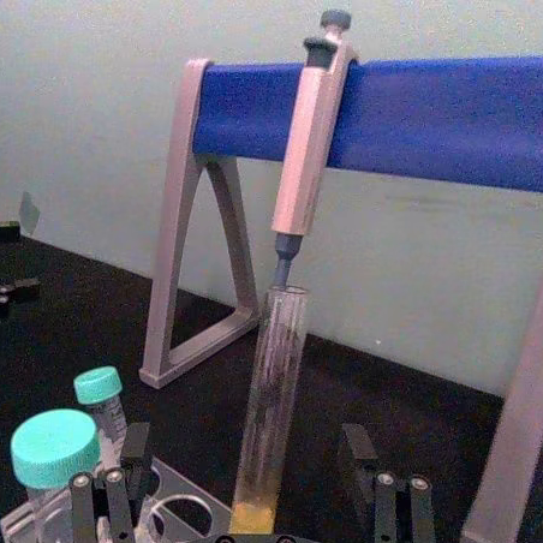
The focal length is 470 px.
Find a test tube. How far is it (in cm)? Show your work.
Location: (281, 330)
Opposite edges: (247, 407), (291, 414)
Apparent span = √((291 − 247)² + (414 − 407)²) = 45 px
Physical span ≈ 1.7 cm
Depth = focal length × physical span / apparent span = 470 × 1.7 / 45 = 17.8 cm
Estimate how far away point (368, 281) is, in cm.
46.1
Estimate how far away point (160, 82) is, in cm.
54.7
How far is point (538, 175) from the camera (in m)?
0.242
